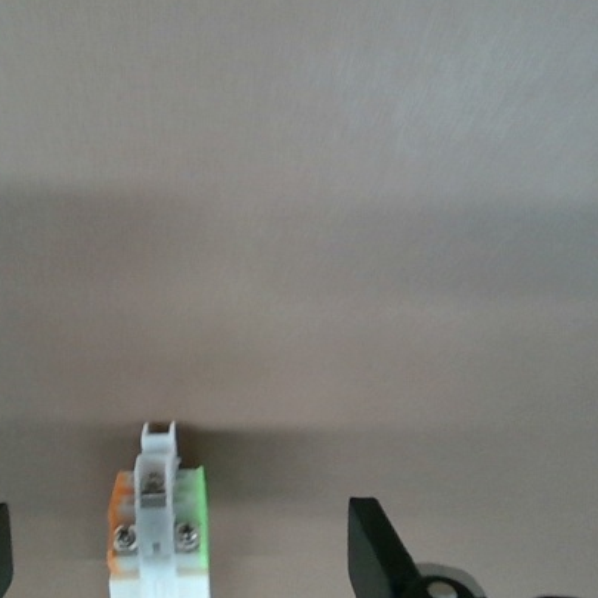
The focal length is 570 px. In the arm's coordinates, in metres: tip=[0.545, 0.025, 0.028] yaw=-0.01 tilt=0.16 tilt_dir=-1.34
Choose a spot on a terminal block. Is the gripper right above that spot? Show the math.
Terminal block: pixel (160, 585)
Spot straight below the gripper: (184, 468)
Error right in the image ≈ -0.009 m
Error up in the image ≈ -0.028 m
Image right, in the arm's axes = (cos(yaw), sin(yaw)) = (cos(-0.01), sin(-0.01)) = (1.000, -0.010)
Image up, in the arm's axes = (-sin(yaw), cos(yaw)) = (0.010, 1.000)
Move = error right · image right + error up · image up = -0.009 · (1.000, -0.010) + (-0.028) · (0.010, 1.000) = (-0.009, -0.028) m
Target = tip + move = (0.545, 0.025) + (-0.009, -0.028) = (0.536, -0.003) m
Distance to move = √((-0.009)² + (-0.028)²) = 0.029 m
Lined up (within 0.02 m)? 0.029 ≥ 0.02, so no
